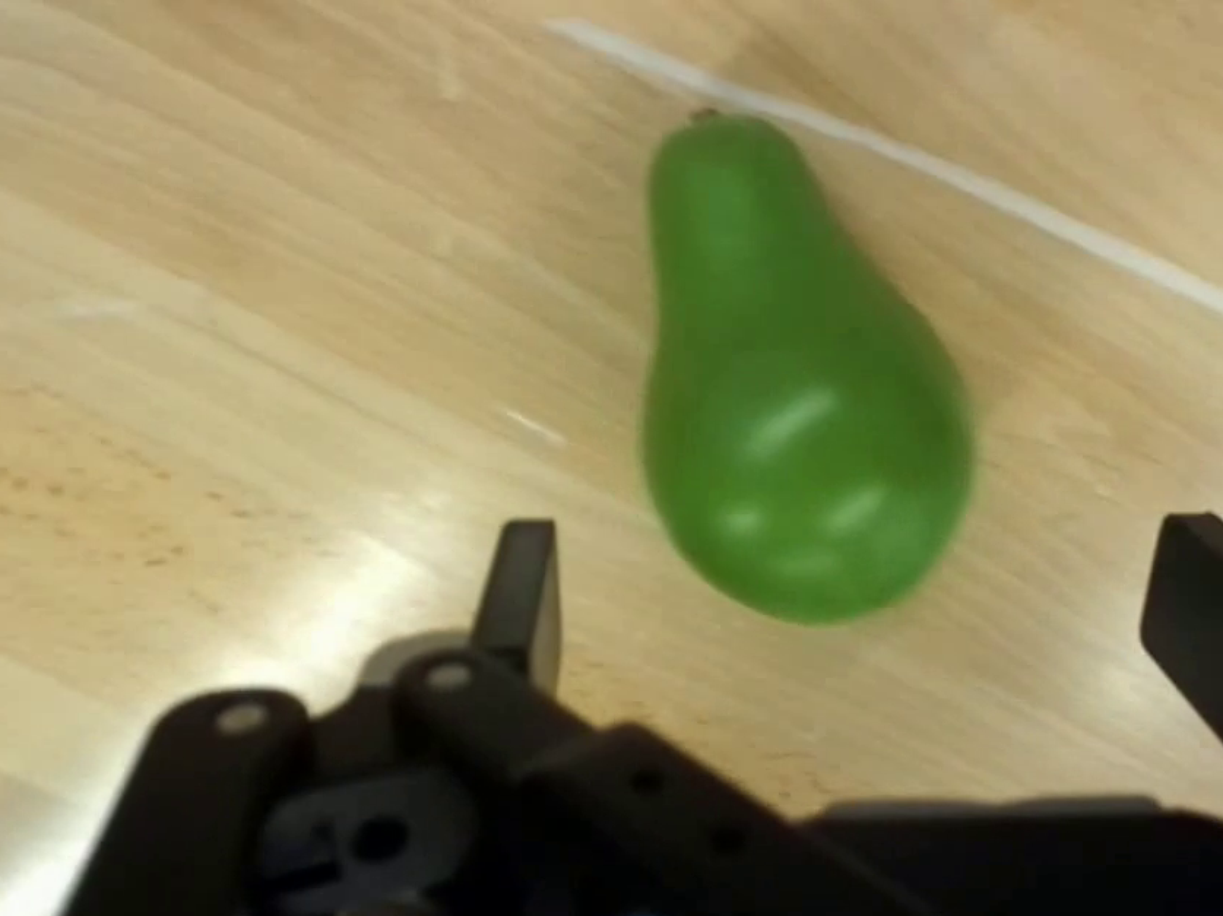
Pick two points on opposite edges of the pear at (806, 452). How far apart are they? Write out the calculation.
Actual span ≈ 8.4 cm
Opposite edges: (802, 622), (815, 173)
Span in pixels = √((815 - 802)² + (622 - 173)²) = 449 px
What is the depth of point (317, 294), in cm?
24.6
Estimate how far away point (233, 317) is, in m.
0.251
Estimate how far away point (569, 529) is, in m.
0.259
